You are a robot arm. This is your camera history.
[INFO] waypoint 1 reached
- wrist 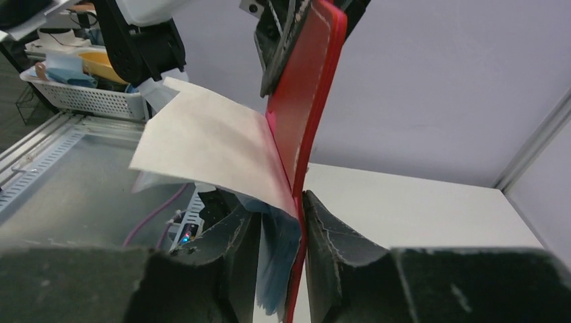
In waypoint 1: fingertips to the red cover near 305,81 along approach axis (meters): 0.014
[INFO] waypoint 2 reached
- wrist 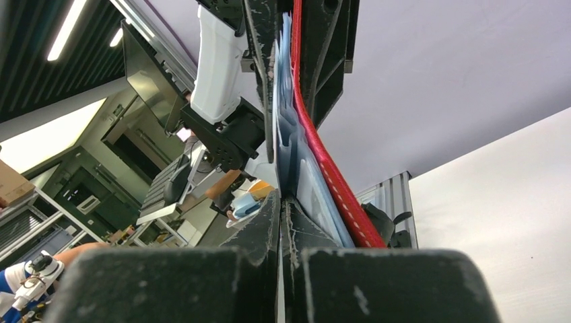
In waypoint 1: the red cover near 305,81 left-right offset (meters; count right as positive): 0.010
